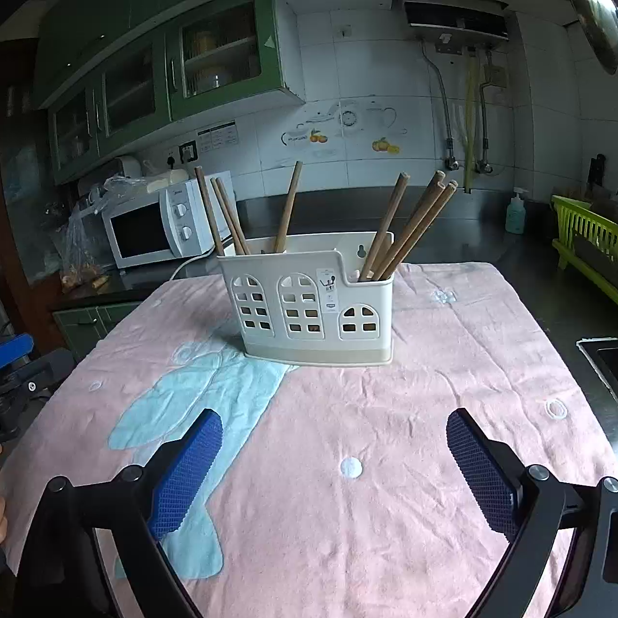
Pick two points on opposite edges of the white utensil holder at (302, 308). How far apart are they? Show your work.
Actual span ≈ 15.7 cm
Edge pixels: (303, 234), (308, 364)
Span in pixels = √((308 - 303)² + (364 - 234)²) = 130 px
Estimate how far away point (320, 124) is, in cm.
90.2
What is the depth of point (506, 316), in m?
0.408
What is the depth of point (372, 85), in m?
0.792
